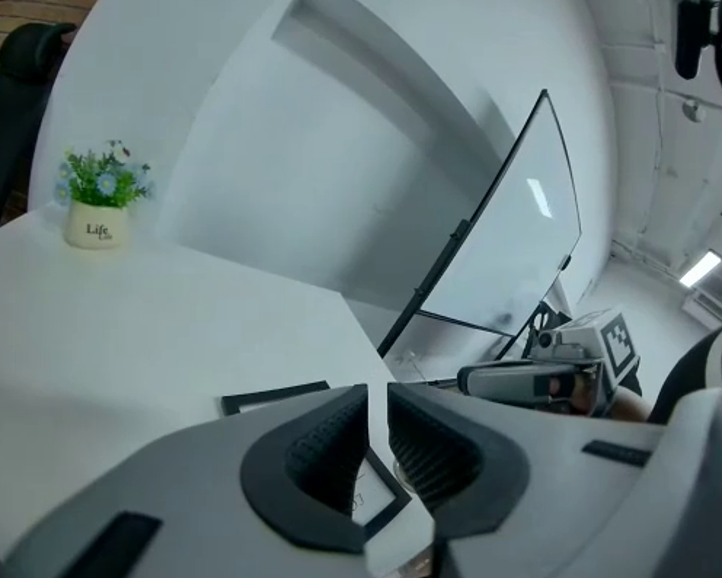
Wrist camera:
Input: What's the camera depth reading for pixel (197, 398)?
Options: 21 cm | 29 cm
Output: 21 cm
Input: Of pixel (462, 436) and pixel (479, 246), which lies nearer to the camera?
Options: pixel (462, 436) | pixel (479, 246)
Output: pixel (462, 436)
Input: Pixel (200, 149) and pixel (303, 165): which of them is farther from the lens?
Options: pixel (303, 165) | pixel (200, 149)
Output: pixel (303, 165)
Input: Depth reading at pixel (505, 99)?
Options: 109 cm | 153 cm | 55 cm | 77 cm
Output: 55 cm
